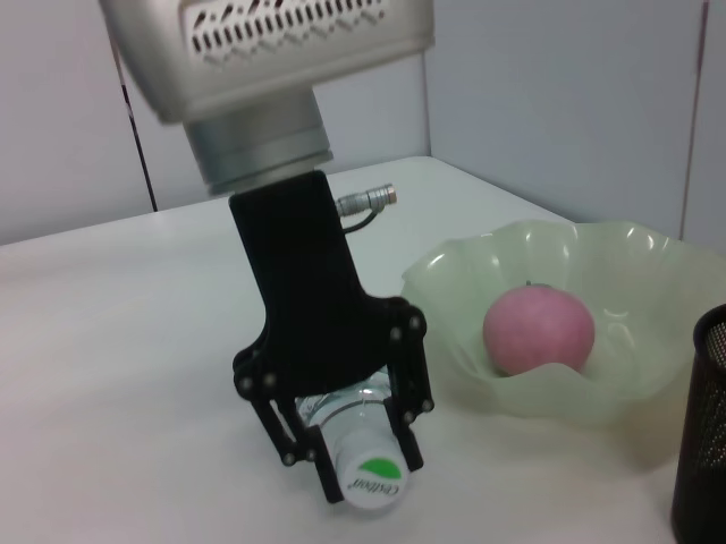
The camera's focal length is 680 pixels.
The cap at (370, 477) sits 325 mm from the camera.
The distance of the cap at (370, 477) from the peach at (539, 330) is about 146 mm.
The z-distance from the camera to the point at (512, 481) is 365 mm.
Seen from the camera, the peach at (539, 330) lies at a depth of 410 mm.
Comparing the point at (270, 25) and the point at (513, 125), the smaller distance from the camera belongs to the point at (270, 25).
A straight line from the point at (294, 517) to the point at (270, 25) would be 245 mm long.
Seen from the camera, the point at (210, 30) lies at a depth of 220 mm.
